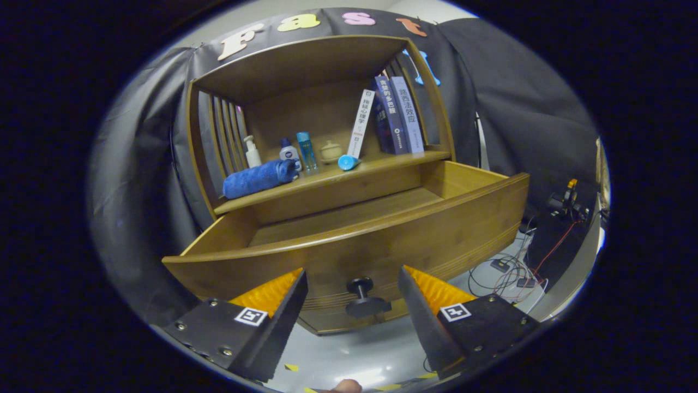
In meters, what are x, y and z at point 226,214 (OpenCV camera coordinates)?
(-0.272, 0.025, 0.312)

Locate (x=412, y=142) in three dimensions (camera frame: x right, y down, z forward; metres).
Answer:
(0.148, -0.176, 0.403)

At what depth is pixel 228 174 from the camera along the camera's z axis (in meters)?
0.385

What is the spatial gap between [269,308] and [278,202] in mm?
387

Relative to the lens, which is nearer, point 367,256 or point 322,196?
point 367,256

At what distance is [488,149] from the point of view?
33.29 inches

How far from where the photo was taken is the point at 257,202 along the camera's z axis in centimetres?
30.6

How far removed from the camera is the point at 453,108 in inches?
27.24

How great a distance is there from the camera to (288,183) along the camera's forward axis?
369 millimetres

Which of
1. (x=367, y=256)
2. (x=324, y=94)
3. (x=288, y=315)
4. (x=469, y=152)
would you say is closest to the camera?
(x=288, y=315)

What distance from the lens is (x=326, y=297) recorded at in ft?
0.530

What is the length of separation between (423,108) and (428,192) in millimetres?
572

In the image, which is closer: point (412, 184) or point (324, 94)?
point (412, 184)

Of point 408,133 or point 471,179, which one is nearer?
point 471,179

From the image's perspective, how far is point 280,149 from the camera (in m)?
0.588

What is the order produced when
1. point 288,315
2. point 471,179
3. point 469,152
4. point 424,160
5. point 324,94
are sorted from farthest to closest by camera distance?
point 469,152, point 324,94, point 424,160, point 471,179, point 288,315

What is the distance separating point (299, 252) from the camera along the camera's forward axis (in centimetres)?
13.8

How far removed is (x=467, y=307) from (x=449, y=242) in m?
0.106

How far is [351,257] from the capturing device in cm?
14.6

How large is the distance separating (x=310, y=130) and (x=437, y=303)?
65.9 centimetres

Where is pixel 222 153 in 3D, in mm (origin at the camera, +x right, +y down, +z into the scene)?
(-364, -163, 382)

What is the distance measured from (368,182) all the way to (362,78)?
0.511m

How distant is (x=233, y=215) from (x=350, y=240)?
0.329 metres
